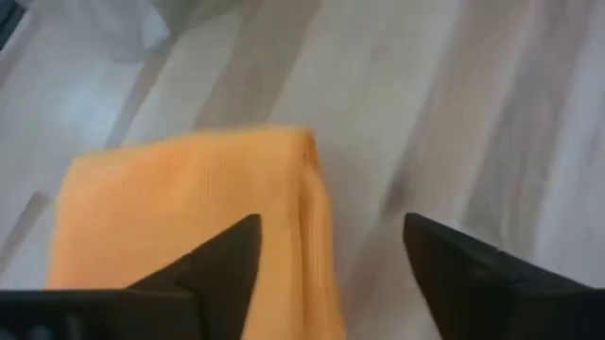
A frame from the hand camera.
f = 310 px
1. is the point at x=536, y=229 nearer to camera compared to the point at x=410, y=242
No.
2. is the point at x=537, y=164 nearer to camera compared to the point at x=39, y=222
Yes.
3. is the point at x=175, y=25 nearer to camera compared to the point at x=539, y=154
No.
